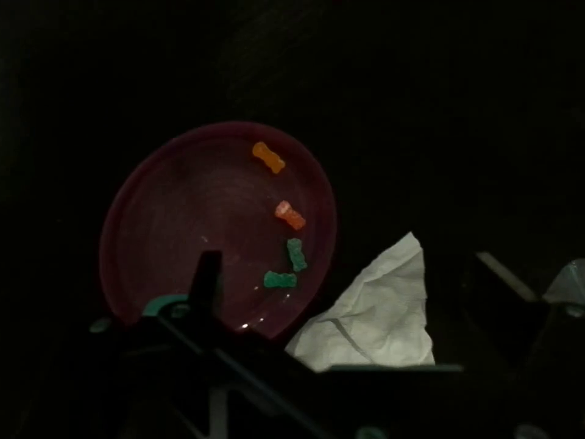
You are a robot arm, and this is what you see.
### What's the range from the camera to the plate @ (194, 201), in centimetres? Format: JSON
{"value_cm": 32.0}

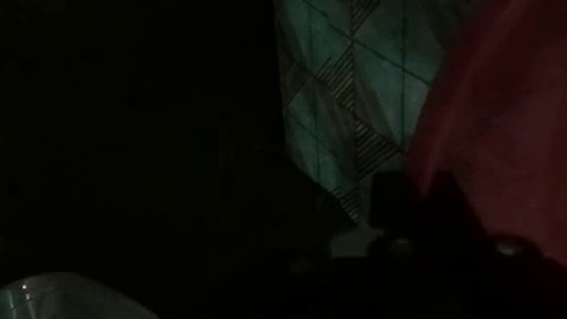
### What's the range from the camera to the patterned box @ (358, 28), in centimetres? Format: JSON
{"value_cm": 22.2}

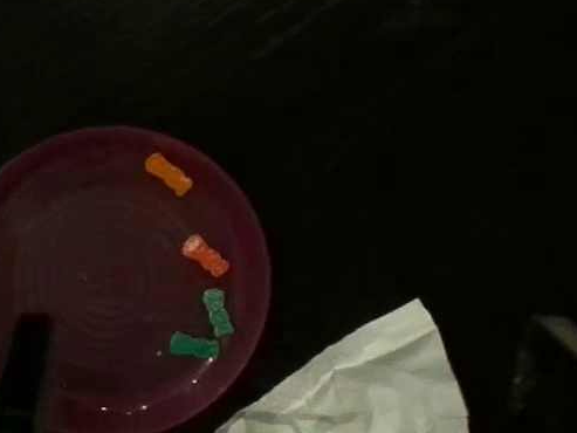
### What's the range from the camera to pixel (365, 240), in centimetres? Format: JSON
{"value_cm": 53.3}

